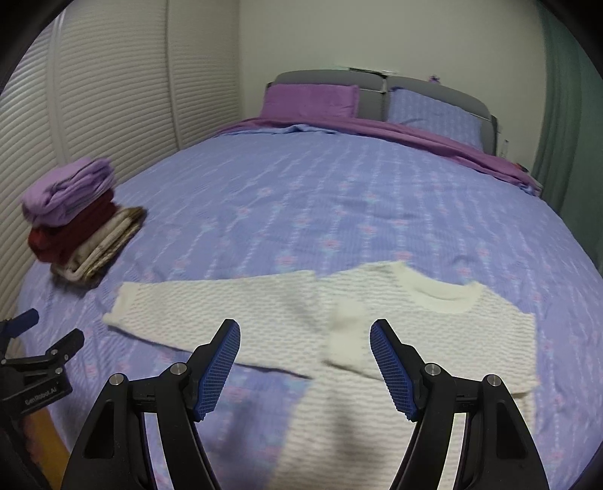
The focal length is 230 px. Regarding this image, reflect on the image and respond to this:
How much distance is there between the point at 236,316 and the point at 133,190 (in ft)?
1.958

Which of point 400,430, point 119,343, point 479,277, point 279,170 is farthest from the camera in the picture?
point 279,170

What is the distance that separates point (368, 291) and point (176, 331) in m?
0.221

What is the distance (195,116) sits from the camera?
142.0cm

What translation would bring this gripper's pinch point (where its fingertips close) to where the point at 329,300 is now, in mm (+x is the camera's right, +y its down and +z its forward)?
(27, 7, 114)

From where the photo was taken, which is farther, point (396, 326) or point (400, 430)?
point (396, 326)

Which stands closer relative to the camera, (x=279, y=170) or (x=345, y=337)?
(x=345, y=337)

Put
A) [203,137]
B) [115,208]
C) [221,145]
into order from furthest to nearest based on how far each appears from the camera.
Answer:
[203,137]
[221,145]
[115,208]

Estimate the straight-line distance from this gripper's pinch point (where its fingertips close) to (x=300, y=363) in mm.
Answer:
93

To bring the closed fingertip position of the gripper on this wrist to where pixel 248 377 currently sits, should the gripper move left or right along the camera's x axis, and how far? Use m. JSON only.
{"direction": "left", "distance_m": 0.053}

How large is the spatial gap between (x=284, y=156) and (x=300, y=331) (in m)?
0.529

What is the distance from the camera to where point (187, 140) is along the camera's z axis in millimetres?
1430

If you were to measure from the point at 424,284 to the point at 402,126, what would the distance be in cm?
105.5

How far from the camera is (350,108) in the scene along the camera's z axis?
51.45 inches

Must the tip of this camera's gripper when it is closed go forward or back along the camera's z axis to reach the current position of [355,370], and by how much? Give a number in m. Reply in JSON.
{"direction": "forward", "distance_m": 0.057}

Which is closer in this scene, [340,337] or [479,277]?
[340,337]

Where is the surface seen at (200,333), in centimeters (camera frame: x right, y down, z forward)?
(-11.1, 8.0, 22.3)

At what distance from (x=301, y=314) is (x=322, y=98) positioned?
1.608 metres

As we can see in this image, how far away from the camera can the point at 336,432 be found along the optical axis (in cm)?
15.4

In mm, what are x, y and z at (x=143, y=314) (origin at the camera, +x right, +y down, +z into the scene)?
(-202, 70, 236)

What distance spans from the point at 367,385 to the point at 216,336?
151mm

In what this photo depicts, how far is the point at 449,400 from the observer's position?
5.3cm

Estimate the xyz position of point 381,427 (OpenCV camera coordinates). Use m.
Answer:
(0.068, 0.145, 0.152)

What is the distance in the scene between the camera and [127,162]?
101.4cm

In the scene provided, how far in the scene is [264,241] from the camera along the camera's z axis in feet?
1.059

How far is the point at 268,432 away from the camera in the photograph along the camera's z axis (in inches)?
6.09

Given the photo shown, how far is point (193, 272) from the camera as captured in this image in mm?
287
